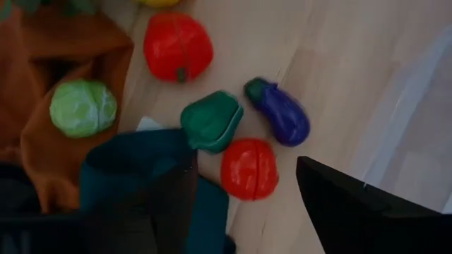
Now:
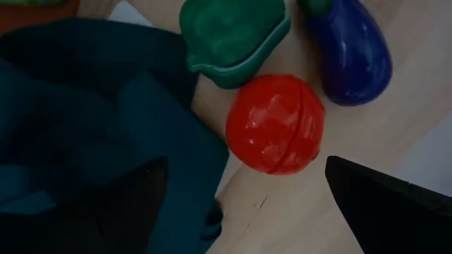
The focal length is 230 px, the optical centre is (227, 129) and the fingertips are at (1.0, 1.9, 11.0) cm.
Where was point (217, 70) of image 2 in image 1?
[207, 145]
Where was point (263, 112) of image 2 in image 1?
[238, 164]
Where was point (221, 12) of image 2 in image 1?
[202, 114]
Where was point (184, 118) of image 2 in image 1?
[195, 183]
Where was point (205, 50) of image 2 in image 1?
[197, 136]
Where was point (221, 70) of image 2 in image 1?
[209, 145]
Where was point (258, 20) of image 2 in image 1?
[224, 113]
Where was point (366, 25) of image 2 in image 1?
[286, 102]
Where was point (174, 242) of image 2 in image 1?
out of view
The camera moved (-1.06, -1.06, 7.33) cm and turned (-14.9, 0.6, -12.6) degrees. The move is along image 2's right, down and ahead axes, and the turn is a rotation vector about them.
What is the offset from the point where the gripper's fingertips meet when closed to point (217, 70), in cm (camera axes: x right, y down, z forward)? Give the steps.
Same point in image 1: (207, 145)
Lens distortion: small
Corrected for the turn = (207, 145) rotated by (14.9, -0.6, 12.6) degrees = (208, 80)
Parallax in y = 80 - 70 = 10 px
Pixels from centre = 80 - 129 = -49 px
Depth = (focal length * move down - pixels from centre * move ahead) / parallax = (230 * (-1.06) - (-49) * 7.33) / 10 = (-243.8 - (-359.17)) / 10 = 115.37 / 10 = 11.5 cm
Right of the camera = (x - centre x) * depth / focal length = (217 - 227) * 11.5 / 230 = -0.5 cm
Down from the camera = (y - centre y) * depth / focal length = (70 - 129) * 11.5 / 230 = -3.0 cm
From the fingertips = (right, down, depth) - fingertips = (-0.5, -3.0, 11.5) - (1.0, 1.9, 11.0) = (-1.5, -4.9, 0.5) cm
Between the fingers? no
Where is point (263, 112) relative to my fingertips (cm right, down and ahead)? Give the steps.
Same point in image 1: (238, 164)
Lens distortion: small
Corrected for the turn = (238, 164) rotated by (14.9, -0.6, 12.6) degrees = (234, 106)
Parallax in x = 234 - 263 = -29 px
Pixels from centre = 234 - 227 = 7 px
Depth = (focal length * move right - pixels from centre * move ahead) / parallax = (230 * (-1.06) - 7 * 7.33) / (-29) = (-243.8 - 51.31) / (-29) = -295.11 / (-29) = 10.2 cm
Right of the camera = (x - centre x) * depth / focal length = (263 - 227) * 10.2 / 230 = 1.6 cm
Down from the camera = (y - centre y) * depth / focal length = (112 - 129) * 10.2 / 230 = -0.8 cm
From the fingertips = (right, down, depth) - fingertips = (1.6, -0.8, 10.2) - (1.0, 1.9, 11.0) = (0.6, -2.7, -0.8) cm
Between the fingers? no
